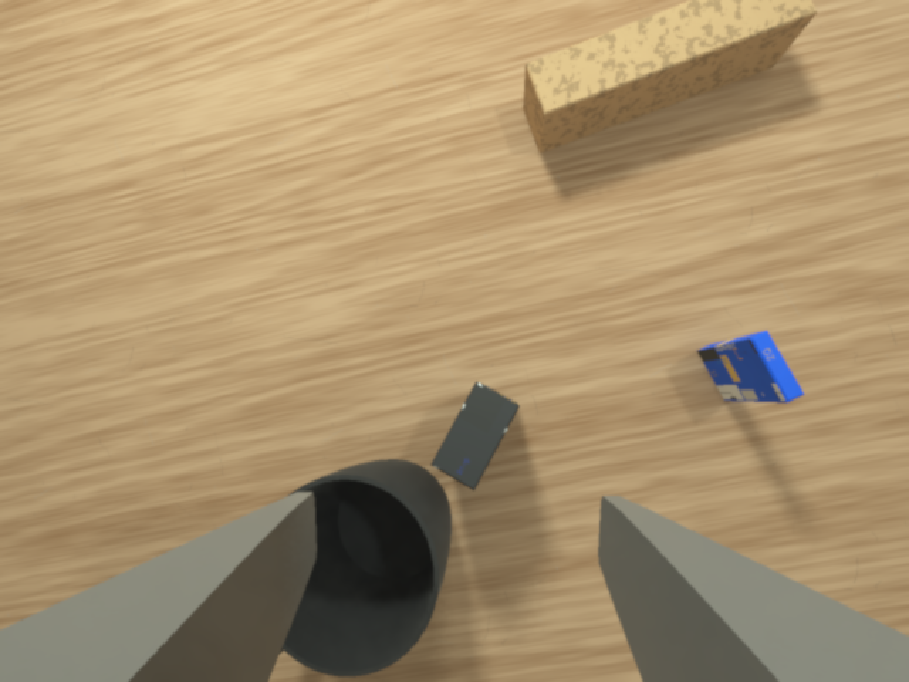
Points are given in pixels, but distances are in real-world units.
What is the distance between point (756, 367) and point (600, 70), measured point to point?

6.2 in.

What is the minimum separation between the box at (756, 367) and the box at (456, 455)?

3.9 in.

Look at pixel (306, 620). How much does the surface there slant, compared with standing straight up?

1°.

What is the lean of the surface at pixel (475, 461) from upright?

90°.

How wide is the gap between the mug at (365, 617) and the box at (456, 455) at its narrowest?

0.5 in.

